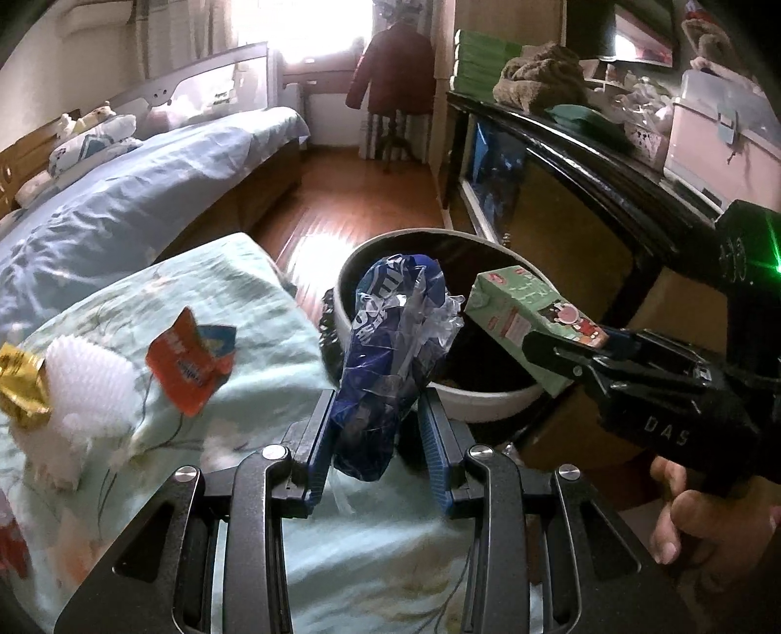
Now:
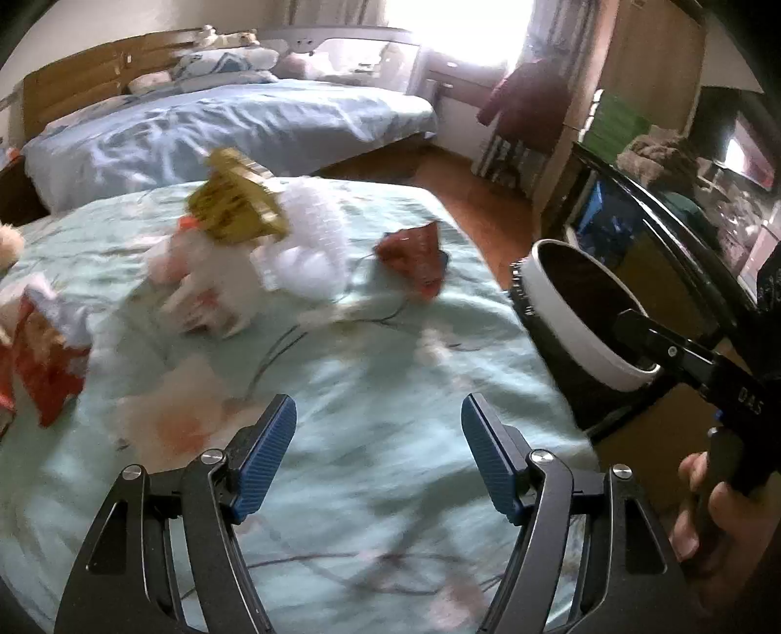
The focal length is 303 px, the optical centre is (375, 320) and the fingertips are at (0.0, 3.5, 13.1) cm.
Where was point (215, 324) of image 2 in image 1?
[62, 486]
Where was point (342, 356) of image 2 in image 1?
[144, 489]
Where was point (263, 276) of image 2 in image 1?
[71, 435]
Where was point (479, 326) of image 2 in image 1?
[267, 412]
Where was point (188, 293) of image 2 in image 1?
[37, 467]
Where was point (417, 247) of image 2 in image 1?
[173, 353]
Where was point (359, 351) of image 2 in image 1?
[154, 482]
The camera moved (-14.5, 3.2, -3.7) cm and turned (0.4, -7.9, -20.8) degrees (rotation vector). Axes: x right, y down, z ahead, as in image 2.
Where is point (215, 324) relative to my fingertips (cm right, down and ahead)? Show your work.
In image 1: (62, 486)
Lens distortion: too large to triangulate
Depth by eye ≈ 16.8 cm
Right of the camera ≈ -9.9 cm
Down from the camera ≈ 0.2 cm
From the fingertips = (right, down, depth) − fingertips = (-9.9, 0.2, 16.8) − (0.0, 3.5, 13.1) = (-9.9, -3.3, 3.7) cm
Between the fingers? no
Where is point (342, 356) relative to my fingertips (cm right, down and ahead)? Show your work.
In image 1: (144, 489)
Lens distortion: too large to triangulate
Depth by eye ≈ 18.9 cm
Right of the camera = (x − centre x) × depth ÷ focal length = (342 − 375) × 18.9 ÷ 303 = -2.1 cm
Down from the camera = (y − centre y) × depth ÷ focal length = (356 − 320) × 18.9 ÷ 303 = 2.2 cm
From the fingertips = (right, down, depth) − fingertips = (-2.1, 2.2, 18.9) − (0.0, 3.5, 13.1) = (-2.1, -1.3, 5.8) cm
Between the fingers? no
